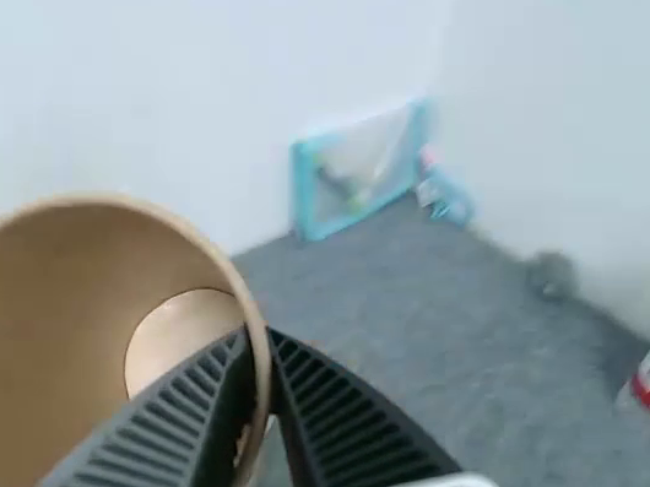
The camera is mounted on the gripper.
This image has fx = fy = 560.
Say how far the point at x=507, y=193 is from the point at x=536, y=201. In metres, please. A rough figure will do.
0.04 metres.

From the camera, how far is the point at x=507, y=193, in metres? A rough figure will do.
0.67 metres.

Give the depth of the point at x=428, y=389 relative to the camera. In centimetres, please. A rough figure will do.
46 centimetres.

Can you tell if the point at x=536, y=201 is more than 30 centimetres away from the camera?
Yes.

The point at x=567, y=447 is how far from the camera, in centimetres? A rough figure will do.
44 centimetres.

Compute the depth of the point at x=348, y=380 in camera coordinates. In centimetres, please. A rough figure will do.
10 centimetres.

